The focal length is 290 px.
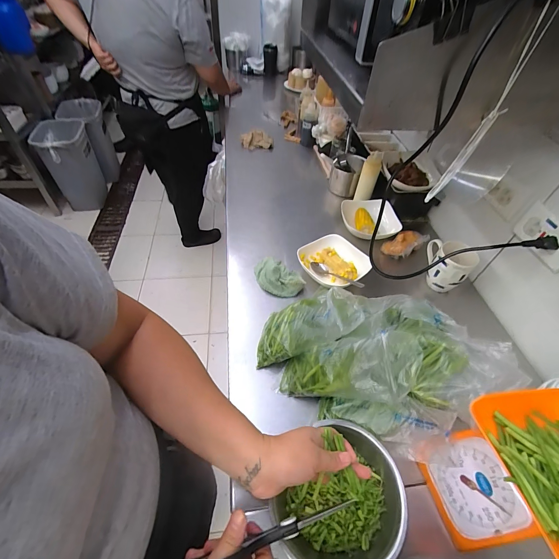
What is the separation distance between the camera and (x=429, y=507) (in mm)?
424

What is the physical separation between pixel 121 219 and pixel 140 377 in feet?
6.981

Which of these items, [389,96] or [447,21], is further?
[389,96]

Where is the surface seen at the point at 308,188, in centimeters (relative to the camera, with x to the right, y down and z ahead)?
(12.8, -39.9, 126.9)

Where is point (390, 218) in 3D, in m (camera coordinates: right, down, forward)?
(0.300, -0.163, 0.784)

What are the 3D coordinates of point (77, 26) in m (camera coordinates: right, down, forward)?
(-0.714, -0.891, 1.024)

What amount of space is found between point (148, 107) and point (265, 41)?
24.71 inches

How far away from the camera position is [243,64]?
1629 millimetres

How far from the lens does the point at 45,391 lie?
0.588ft

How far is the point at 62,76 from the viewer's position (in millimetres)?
2045

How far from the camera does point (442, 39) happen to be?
13.03 inches

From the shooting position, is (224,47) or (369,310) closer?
(369,310)

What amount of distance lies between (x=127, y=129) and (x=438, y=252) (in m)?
1.383

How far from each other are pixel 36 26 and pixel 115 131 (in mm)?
733

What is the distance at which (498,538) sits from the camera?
1.178 feet

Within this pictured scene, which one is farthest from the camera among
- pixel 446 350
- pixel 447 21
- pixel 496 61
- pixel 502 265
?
pixel 502 265

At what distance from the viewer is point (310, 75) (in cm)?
149.3

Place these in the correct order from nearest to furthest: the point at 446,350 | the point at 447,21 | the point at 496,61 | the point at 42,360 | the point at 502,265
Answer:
1. the point at 42,360
2. the point at 447,21
3. the point at 496,61
4. the point at 446,350
5. the point at 502,265

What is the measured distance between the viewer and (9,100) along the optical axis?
1566mm

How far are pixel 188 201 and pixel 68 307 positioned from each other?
1.572m

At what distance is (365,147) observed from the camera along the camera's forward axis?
3.171 feet

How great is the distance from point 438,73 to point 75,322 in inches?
19.21

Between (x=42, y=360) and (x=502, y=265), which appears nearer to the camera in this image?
(x=42, y=360)
